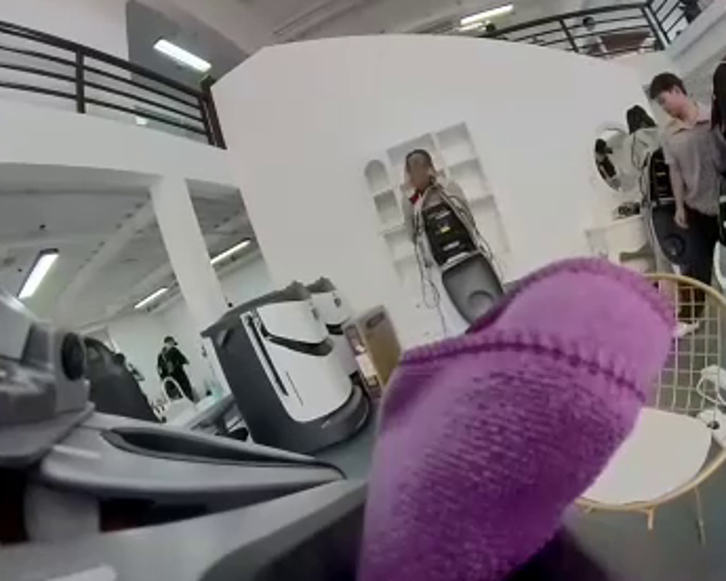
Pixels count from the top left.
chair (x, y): column 687, row 426
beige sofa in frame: NO
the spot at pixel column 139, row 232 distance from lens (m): 3.46
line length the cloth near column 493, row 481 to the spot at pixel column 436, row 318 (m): 2.20
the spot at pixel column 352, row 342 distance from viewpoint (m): 2.36
